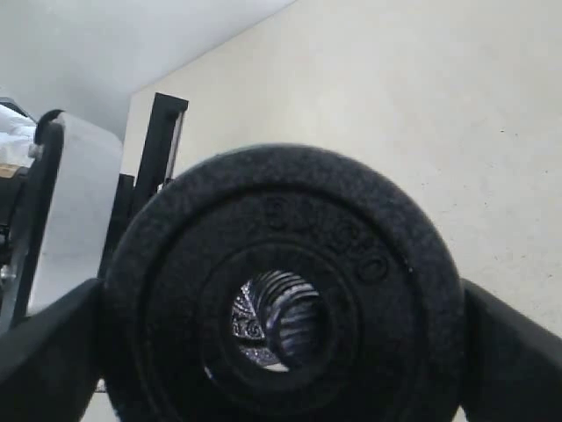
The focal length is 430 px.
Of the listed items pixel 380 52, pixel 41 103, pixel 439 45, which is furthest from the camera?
pixel 41 103

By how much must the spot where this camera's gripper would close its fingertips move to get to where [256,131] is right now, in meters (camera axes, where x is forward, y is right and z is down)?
(0.456, -0.029, -0.114)

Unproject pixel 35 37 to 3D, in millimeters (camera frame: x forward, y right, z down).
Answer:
(728, -406, -259)

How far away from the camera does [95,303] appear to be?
0.092m

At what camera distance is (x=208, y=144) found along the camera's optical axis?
2.002 ft

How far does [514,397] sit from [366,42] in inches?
22.51

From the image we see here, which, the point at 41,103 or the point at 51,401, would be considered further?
the point at 41,103

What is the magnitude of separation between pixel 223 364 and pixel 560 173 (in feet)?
1.170

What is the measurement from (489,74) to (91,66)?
65.4cm

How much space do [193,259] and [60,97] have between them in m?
0.847

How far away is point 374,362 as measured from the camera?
3.58 inches

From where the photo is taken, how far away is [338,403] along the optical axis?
0.062 metres

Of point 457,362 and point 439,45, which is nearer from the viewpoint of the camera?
point 457,362

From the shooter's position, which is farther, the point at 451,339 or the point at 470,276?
the point at 470,276

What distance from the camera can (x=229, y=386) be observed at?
0.224 ft

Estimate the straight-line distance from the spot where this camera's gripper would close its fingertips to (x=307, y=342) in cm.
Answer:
3.8

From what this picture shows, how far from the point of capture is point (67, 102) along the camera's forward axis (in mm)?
827

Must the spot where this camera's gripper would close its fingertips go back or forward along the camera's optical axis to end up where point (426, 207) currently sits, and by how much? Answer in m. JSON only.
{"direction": "forward", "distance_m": 0.259}

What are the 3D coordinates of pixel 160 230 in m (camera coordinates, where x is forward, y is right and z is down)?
(0.089, -0.025, 0.008)

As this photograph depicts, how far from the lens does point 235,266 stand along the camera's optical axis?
0.295 feet

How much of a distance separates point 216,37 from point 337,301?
0.755 metres

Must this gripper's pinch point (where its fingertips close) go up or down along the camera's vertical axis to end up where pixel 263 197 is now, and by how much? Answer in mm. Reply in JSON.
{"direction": "up", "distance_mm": 31}

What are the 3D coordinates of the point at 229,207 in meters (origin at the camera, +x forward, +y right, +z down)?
(0.089, -0.010, 0.003)

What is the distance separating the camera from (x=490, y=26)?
1.623 ft

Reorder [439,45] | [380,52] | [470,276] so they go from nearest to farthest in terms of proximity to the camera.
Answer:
[470,276], [439,45], [380,52]

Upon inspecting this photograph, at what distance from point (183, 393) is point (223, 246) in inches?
1.20

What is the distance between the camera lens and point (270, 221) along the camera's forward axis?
0.089 m
